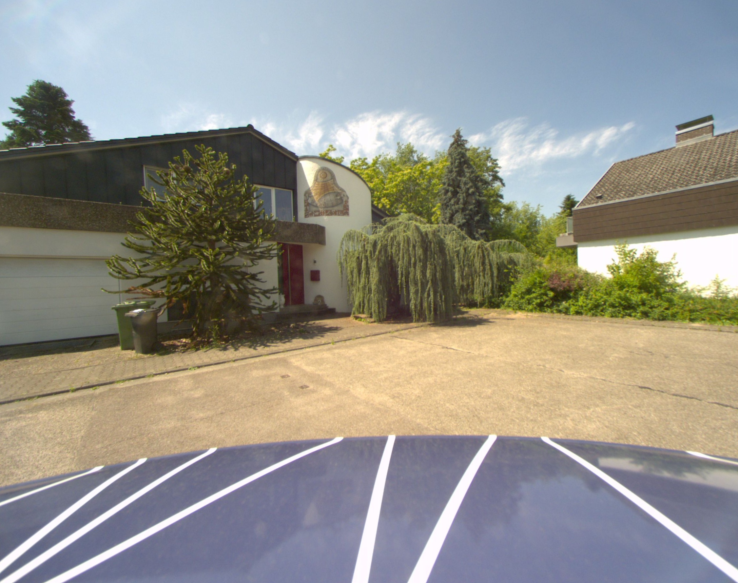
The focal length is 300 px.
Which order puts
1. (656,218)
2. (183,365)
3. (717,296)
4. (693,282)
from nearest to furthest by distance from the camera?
(183,365) < (717,296) < (693,282) < (656,218)

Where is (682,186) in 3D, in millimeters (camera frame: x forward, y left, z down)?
(9283, -10724, -3564)

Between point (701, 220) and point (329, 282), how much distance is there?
43.3 feet

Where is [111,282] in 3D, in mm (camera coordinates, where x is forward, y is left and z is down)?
(8518, 6767, -251)

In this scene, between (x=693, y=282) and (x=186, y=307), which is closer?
(x=186, y=307)

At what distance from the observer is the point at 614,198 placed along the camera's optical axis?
11.1 meters

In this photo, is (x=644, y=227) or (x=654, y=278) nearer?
(x=654, y=278)

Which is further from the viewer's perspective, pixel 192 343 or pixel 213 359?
pixel 192 343

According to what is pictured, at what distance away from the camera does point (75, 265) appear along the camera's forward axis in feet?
27.2

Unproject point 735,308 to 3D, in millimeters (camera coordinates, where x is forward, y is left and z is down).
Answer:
(6702, -9150, 422)

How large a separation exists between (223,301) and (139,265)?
2001mm

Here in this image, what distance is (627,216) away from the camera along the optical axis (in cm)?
1056

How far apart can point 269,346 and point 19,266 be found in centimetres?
611

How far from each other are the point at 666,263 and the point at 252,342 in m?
12.3

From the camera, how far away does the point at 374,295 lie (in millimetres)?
9431

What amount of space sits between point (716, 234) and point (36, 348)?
19.6 meters

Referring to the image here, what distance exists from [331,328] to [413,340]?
135 inches

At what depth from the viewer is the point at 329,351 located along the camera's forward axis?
7.03 meters

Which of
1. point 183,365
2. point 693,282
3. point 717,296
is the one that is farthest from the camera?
point 693,282

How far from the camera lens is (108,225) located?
8.38 meters

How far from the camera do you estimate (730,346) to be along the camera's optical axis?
4998mm

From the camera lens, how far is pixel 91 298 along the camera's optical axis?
8.41m

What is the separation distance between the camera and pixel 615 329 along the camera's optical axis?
22.6 feet
